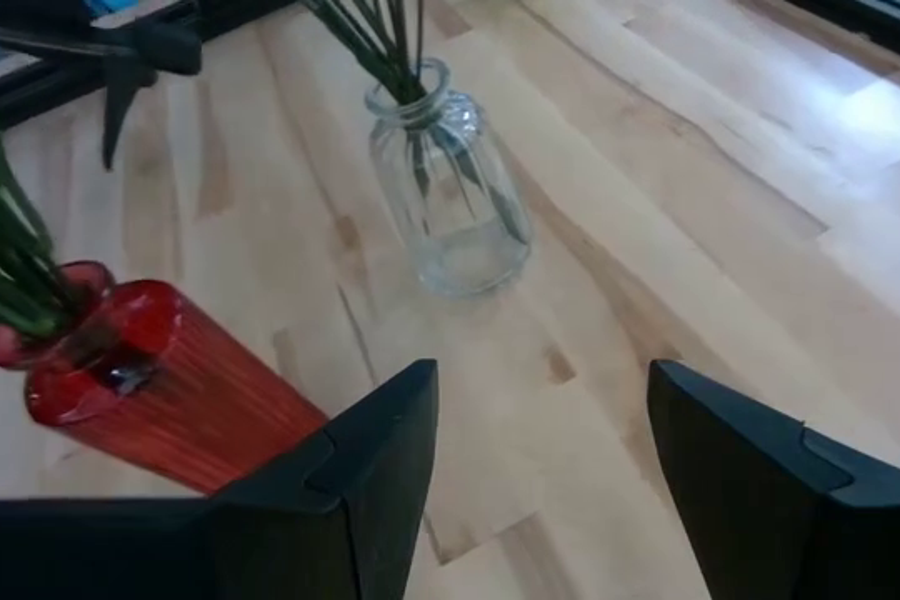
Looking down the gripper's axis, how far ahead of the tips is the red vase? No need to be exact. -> 4cm in the pointing direction.
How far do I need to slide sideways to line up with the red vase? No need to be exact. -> My estimate is 12cm to the left.
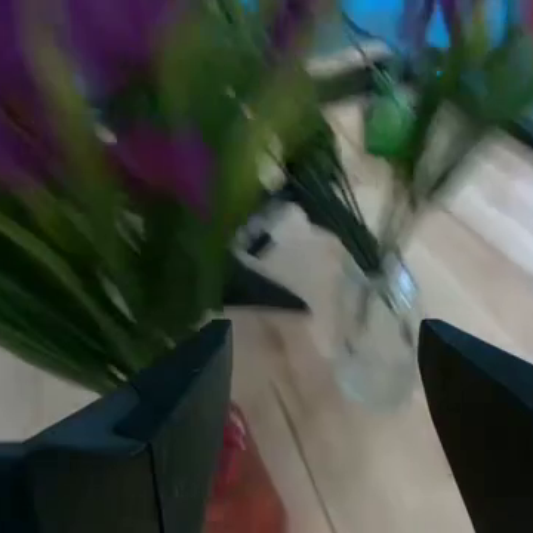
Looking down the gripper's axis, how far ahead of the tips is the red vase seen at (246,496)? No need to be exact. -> 9cm in the pointing direction.
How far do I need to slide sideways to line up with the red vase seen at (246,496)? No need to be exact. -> My estimate is 3cm to the left.
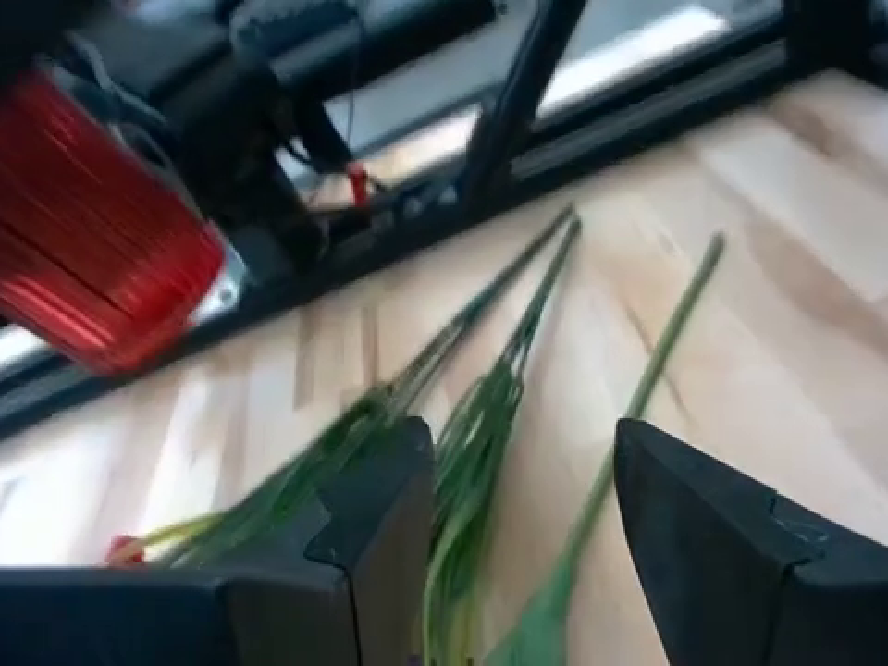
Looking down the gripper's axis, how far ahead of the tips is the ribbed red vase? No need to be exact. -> 4cm in the pointing direction.
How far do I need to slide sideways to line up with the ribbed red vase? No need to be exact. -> My estimate is 11cm to the left.
